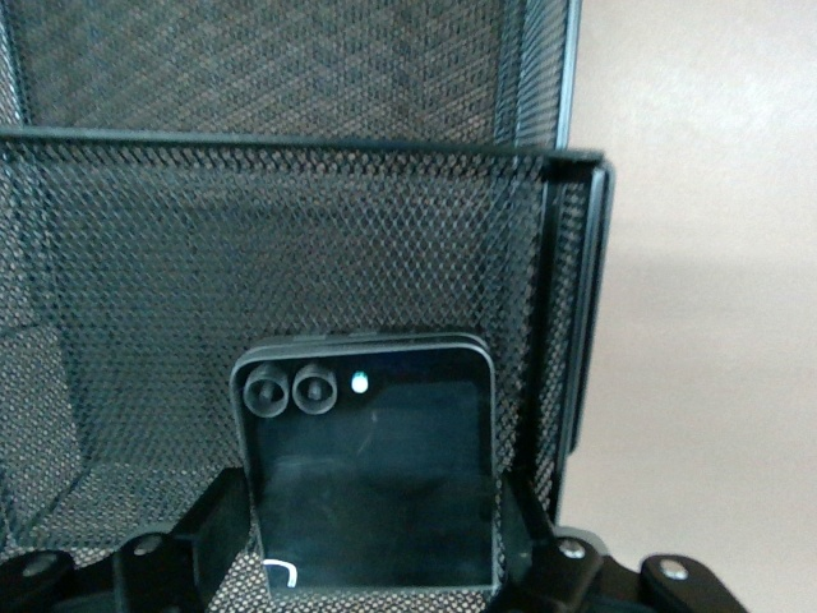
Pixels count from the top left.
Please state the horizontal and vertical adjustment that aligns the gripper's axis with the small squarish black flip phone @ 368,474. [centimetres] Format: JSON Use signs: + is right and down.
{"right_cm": -0.2, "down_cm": -1.5}
